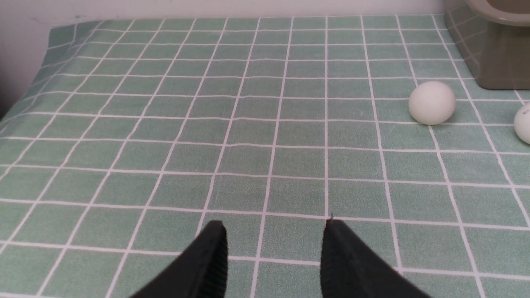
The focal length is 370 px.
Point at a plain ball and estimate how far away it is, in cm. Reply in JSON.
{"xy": [433, 98], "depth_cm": 33.9}
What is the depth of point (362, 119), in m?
0.371
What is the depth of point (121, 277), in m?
0.262
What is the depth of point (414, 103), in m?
0.351
